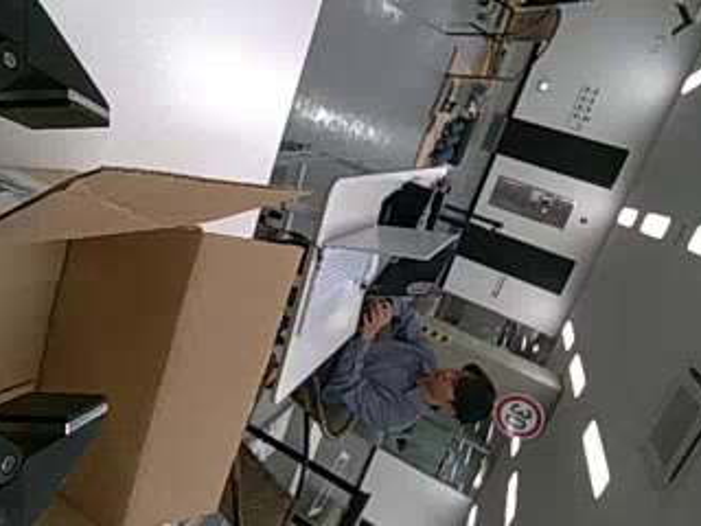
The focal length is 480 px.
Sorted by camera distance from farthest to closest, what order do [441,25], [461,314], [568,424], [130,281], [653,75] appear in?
[461,314]
[653,75]
[568,424]
[441,25]
[130,281]

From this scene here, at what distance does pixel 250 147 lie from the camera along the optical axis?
47.0cm

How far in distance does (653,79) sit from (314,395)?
29.406 ft

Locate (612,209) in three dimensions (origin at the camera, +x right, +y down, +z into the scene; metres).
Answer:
(4.664, -0.964, 8.746)

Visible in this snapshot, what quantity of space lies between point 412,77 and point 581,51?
264.46 inches

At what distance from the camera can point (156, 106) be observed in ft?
1.133

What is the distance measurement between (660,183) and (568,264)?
8.213 ft

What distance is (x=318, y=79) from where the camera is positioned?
7.578 ft

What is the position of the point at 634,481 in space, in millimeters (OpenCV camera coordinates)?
(2303, 1781, 3996)

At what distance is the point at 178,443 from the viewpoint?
11.64 inches

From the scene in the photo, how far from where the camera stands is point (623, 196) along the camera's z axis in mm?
8650

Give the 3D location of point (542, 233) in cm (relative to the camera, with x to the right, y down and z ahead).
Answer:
(362.8, -56.6, 925.5)

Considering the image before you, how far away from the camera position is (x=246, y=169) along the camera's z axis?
1.564 feet

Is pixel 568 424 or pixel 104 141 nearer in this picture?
pixel 104 141

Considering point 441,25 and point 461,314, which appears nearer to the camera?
point 441,25

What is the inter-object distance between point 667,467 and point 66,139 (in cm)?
431.6

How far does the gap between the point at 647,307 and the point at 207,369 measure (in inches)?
241.35

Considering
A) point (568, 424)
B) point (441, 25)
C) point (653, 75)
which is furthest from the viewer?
point (653, 75)

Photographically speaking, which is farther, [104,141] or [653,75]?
[653,75]

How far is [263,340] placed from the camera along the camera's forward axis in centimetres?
32.2

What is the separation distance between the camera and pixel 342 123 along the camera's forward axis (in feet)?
8.960

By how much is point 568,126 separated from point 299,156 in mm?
8305

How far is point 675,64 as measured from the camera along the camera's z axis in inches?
319.31
